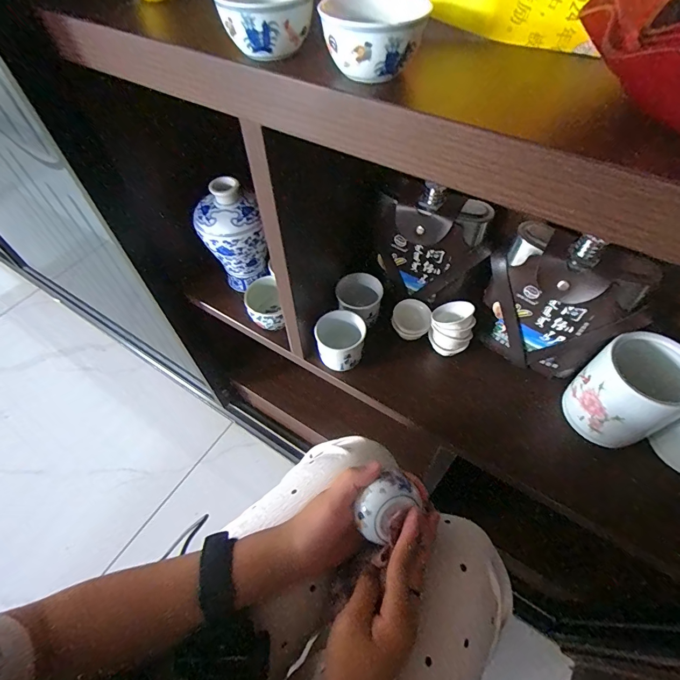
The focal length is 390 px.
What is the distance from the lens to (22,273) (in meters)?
1.22

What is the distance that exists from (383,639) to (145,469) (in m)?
0.78

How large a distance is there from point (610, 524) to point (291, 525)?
17.98 inches

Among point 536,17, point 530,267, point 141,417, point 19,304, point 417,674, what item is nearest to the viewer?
point 536,17

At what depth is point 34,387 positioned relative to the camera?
102.4cm

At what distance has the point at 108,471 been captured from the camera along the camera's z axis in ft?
2.94

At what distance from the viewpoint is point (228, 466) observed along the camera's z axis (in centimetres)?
88.7

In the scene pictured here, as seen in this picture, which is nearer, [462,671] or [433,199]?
[462,671]

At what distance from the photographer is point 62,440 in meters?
0.95

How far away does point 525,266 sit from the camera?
440 mm

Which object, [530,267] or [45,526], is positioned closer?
[530,267]

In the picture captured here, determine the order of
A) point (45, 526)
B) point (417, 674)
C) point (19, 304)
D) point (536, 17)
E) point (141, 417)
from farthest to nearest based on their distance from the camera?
point (19, 304) → point (141, 417) → point (45, 526) → point (417, 674) → point (536, 17)

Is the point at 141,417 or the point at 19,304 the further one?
the point at 19,304

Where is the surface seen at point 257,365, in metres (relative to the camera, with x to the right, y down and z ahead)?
(-0.188, 0.059, 0.885)

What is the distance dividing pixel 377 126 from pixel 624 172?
0.449 ft

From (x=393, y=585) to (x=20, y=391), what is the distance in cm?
114.2

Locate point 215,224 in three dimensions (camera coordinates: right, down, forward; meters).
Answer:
(-0.172, -0.159, 0.532)

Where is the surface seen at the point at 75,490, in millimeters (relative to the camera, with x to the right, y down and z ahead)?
(-596, 339, 870)

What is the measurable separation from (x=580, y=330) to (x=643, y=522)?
26.8cm

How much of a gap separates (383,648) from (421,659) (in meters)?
0.05

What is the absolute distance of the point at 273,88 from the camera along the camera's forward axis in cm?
26.5

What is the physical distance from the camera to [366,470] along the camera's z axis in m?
0.32

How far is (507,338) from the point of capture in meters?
0.52
